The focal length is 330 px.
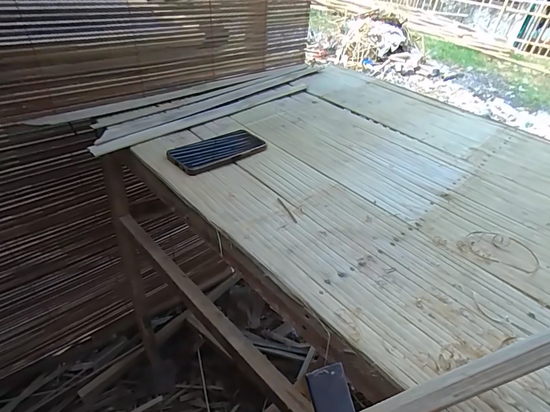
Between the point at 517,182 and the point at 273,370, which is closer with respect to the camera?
the point at 273,370

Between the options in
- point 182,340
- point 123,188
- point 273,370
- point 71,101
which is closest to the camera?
point 273,370

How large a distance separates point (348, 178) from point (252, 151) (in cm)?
18.1

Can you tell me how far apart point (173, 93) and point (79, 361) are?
0.898 meters

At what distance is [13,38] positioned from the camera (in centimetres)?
59.4

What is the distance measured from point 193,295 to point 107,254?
454 mm

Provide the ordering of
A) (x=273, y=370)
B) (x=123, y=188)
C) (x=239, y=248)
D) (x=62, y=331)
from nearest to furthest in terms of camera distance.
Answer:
1. (x=239, y=248)
2. (x=273, y=370)
3. (x=123, y=188)
4. (x=62, y=331)

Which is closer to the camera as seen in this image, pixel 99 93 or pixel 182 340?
pixel 99 93

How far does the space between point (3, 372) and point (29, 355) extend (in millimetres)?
67

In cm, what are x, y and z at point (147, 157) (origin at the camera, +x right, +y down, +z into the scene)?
(-21.2, -8.1, 56.3)

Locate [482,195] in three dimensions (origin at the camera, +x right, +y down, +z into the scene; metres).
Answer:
(0.357, -0.018, 0.533)

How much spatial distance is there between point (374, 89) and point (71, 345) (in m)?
1.200

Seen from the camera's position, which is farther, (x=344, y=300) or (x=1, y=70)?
(x=1, y=70)

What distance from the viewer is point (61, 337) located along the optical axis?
1000 mm

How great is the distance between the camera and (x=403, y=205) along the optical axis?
0.504 metres

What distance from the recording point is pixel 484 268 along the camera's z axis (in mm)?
409

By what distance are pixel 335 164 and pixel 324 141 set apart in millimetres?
93

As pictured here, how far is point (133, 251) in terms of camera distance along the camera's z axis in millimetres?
964

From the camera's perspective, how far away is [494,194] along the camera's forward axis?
539 mm

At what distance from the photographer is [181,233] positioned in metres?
1.062

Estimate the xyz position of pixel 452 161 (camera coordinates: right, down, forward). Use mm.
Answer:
(355, -89, 624)

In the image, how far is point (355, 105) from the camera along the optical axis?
2.685ft

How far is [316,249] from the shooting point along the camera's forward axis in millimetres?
420
